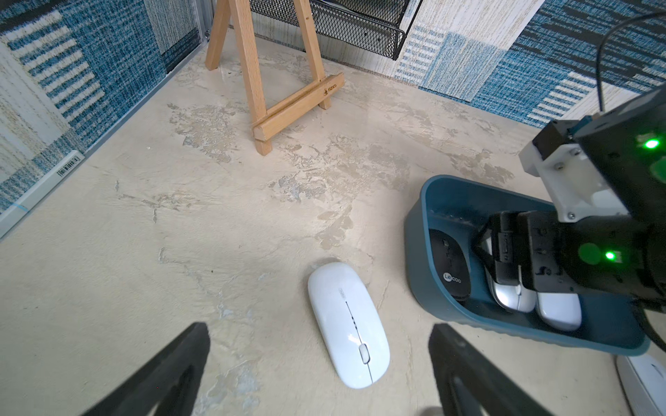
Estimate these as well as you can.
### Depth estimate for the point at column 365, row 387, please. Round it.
About 22 cm

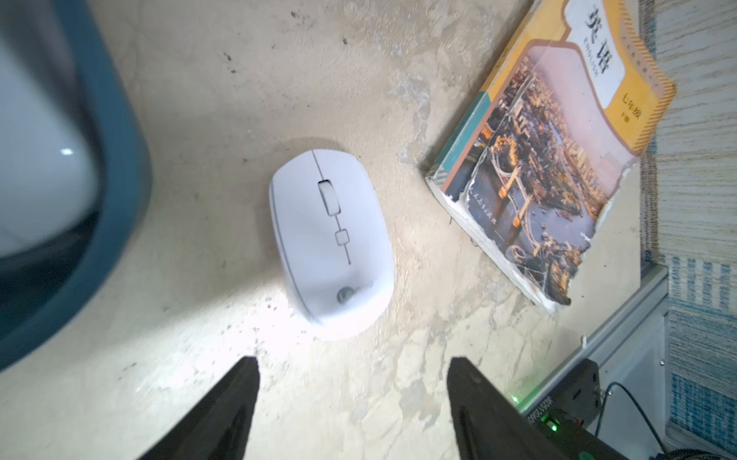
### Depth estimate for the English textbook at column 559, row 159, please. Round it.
About 21 cm

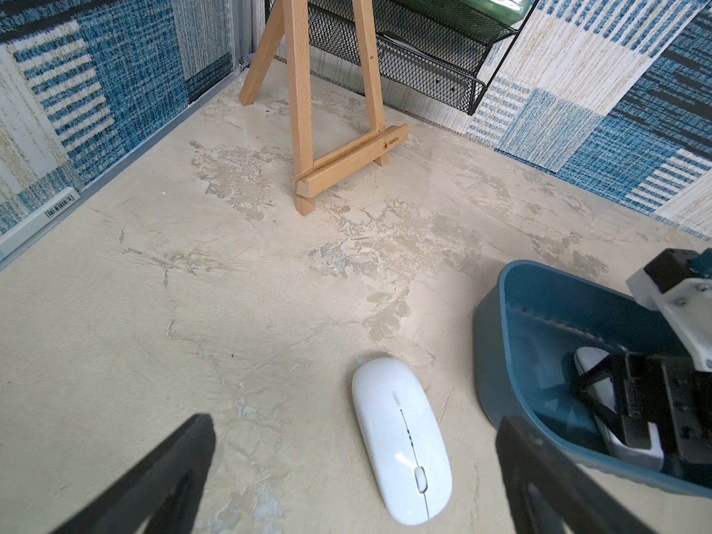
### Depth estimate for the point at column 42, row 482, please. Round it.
About 19 cm

